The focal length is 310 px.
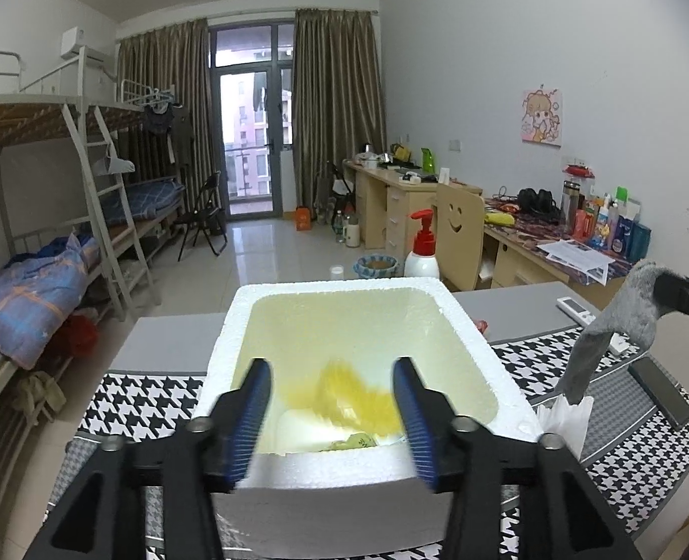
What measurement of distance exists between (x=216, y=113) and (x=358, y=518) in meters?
4.024

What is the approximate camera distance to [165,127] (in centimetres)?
224.5

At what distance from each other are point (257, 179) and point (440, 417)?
398.5cm

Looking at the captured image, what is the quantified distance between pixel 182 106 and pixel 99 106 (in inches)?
71.56

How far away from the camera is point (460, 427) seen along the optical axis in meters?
0.076

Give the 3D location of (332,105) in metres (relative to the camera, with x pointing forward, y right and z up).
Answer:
(3.269, -0.121, 2.074)

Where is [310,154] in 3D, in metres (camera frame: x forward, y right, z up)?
(3.460, -0.398, 1.489)

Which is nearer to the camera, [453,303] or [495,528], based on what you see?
[495,528]

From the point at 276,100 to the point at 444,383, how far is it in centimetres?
393.8

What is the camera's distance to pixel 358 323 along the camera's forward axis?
25.9 centimetres

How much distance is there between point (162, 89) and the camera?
2704 mm

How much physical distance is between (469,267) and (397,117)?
2.596 meters

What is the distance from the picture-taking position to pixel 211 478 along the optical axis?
5.8cm

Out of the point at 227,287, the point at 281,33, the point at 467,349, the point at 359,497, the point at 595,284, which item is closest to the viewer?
the point at 359,497

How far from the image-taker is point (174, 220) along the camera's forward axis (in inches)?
118.71

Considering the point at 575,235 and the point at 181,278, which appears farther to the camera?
the point at 181,278

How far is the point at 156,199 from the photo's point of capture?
2678mm

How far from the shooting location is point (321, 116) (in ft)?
10.796

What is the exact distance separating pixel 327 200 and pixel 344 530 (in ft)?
11.219

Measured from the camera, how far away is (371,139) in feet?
11.515

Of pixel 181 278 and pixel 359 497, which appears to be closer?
pixel 359 497

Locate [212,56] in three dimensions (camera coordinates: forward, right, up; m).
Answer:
(2.820, -1.582, 2.774)

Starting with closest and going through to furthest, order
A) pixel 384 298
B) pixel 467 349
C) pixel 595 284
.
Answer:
pixel 467 349, pixel 384 298, pixel 595 284
